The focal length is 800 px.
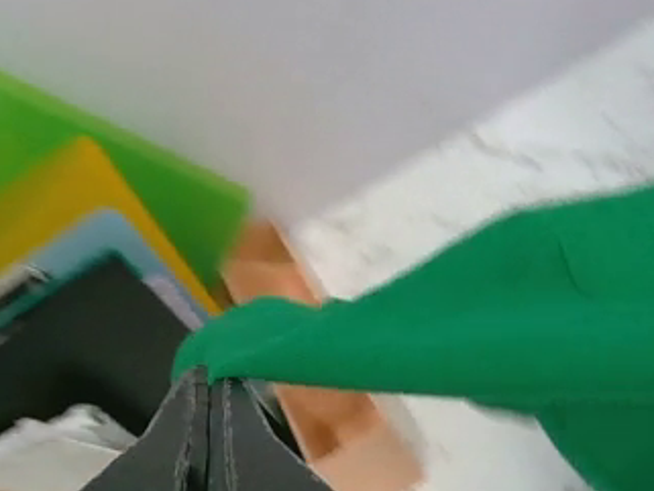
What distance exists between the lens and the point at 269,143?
2.608ft

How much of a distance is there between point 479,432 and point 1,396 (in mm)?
365

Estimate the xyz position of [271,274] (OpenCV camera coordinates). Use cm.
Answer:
(-5.4, 2.8, 76.4)

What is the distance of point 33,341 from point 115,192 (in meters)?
0.121

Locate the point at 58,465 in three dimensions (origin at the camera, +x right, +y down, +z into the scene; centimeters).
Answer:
(-16.4, 13.4, 46.6)

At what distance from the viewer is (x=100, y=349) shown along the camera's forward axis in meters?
0.465

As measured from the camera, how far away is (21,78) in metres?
0.667

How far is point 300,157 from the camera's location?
32.17 inches

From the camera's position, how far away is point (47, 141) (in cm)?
60.6

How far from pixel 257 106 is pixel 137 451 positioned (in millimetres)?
689

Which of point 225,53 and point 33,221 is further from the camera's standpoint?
point 225,53

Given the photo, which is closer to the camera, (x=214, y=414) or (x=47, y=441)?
(x=214, y=414)

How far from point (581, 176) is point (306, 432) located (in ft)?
1.146

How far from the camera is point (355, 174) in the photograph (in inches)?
33.61

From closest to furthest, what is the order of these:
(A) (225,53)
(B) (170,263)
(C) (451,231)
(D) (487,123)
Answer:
1. (B) (170,263)
2. (A) (225,53)
3. (C) (451,231)
4. (D) (487,123)

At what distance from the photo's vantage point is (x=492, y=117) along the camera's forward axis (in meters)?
0.862

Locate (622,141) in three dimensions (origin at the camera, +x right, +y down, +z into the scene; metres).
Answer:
(0.265, -0.093, 0.770)

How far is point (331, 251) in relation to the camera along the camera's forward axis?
83.3 centimetres

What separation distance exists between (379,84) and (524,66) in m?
0.154

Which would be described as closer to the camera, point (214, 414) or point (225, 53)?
point (214, 414)

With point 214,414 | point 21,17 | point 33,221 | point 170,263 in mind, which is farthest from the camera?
point 21,17

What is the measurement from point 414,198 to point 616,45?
25.3 cm

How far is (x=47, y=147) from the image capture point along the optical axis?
0.612 meters
